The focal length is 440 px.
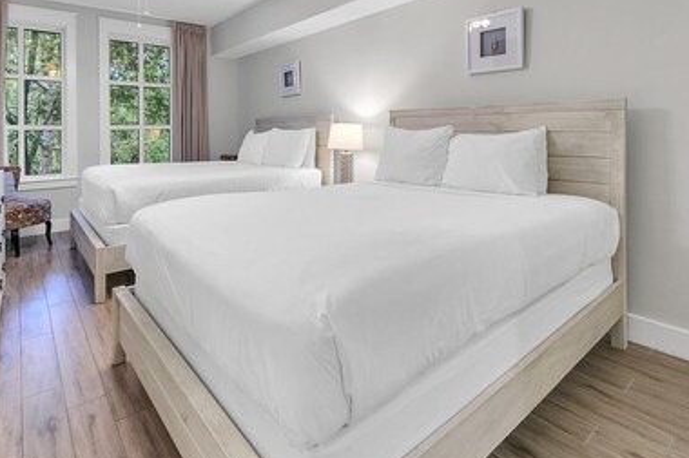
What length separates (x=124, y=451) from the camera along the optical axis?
1560 mm

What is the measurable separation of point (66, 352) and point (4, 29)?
3.73 m

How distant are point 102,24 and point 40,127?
1353 millimetres

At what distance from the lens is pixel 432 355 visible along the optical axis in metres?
1.16

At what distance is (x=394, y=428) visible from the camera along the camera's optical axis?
1097 mm

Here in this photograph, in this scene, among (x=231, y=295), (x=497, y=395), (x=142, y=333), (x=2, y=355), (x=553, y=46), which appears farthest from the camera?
(x=553, y=46)

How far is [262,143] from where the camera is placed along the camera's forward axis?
4542mm

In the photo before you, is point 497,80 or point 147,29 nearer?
point 497,80

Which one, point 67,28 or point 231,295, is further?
point 67,28

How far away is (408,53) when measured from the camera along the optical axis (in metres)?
3.43

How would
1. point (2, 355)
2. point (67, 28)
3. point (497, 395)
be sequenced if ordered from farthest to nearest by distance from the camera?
point (67, 28), point (2, 355), point (497, 395)

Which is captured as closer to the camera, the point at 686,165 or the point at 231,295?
the point at 231,295

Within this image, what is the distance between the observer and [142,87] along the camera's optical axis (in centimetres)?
513

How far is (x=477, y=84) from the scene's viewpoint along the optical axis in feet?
9.86

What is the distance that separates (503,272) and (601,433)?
2.78 feet

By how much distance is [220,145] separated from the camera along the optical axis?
585 cm

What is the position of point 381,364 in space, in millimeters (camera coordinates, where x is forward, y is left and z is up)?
(1010, -76, -293)

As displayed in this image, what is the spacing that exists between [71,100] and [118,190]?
2.57 metres

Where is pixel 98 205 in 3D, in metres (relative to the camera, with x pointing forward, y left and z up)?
(3.06, 1.79, 0.18)

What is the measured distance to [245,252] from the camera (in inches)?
50.0

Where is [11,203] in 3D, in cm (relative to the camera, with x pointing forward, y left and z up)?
(367, 293, 23)

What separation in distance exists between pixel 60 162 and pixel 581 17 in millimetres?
5108

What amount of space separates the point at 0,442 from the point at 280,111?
4.14 meters
